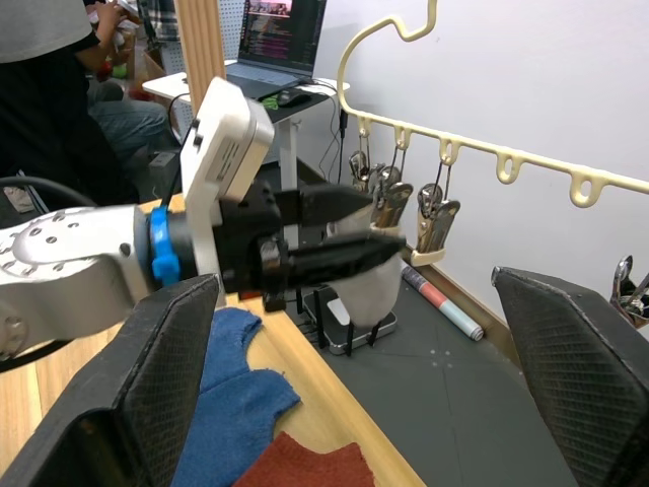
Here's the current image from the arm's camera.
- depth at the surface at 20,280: 17cm.
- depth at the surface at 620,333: 7cm.
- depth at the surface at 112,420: 6cm.
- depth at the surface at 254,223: 20cm.
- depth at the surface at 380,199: 25cm.
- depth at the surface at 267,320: 42cm.
